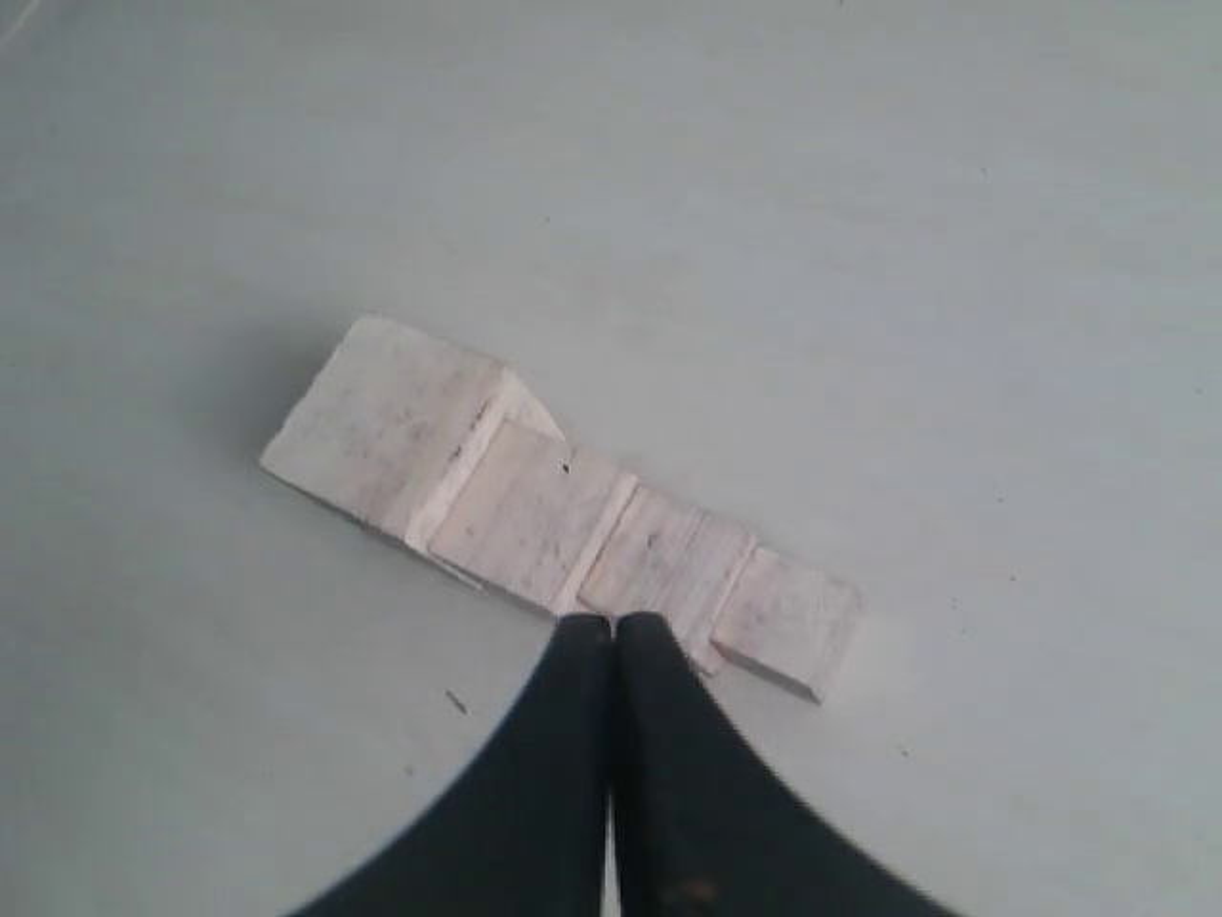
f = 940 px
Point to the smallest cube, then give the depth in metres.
(789, 619), 0.33 m
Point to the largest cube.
(384, 425)
